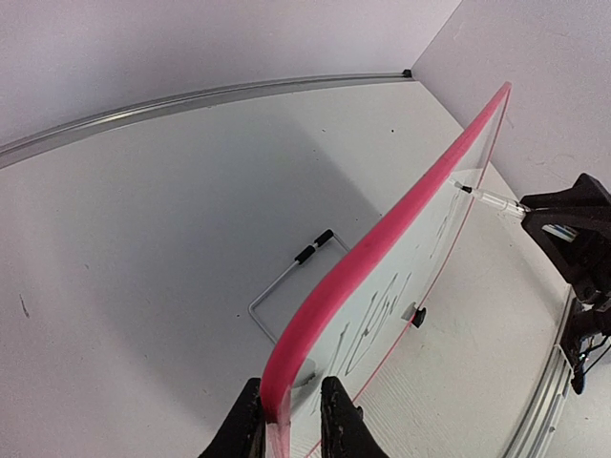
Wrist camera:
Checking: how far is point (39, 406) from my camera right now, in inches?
7.9in.

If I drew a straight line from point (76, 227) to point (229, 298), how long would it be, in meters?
0.189m.

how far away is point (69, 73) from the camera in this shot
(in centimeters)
31.8cm.

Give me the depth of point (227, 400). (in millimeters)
279mm.

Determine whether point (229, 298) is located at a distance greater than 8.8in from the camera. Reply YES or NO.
YES.

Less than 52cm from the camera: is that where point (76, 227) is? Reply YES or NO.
YES.

